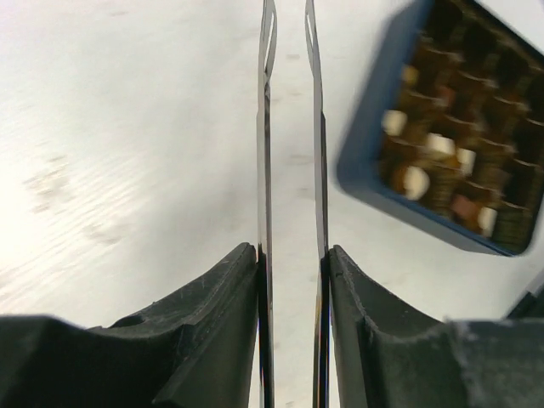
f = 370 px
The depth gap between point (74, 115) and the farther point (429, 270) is 84 mm.
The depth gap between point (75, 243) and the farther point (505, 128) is 65 mm.
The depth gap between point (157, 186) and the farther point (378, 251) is 53 mm.
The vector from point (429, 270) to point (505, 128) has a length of 151 mm.
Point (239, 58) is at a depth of 292 mm.
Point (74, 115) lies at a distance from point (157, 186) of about 71 mm.
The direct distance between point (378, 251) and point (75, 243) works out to 239 mm.
